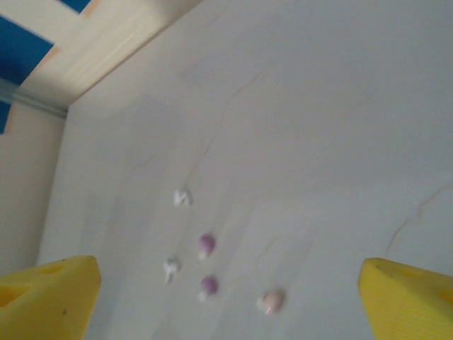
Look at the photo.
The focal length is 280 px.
Q: To line the pink bud at (272,301) up vertically with the white bud at (182,197) in the picture, must the pink bud at (272,301) slide to the right?
A: no
Q: Is the statement 'the pink bud at (272,301) is to the left of the gripper, as the camera sees it' false or true?
A: false
Q: Using top-left origin pixel coordinates, which of the pink bud at (272,301) or the purple bud at (206,244) has the minimum vertical coordinate?
A: the purple bud
Q: From the camera's view, to sweep the white bud at (182,197) away from the gripper, do you sweep to the right?
A: no
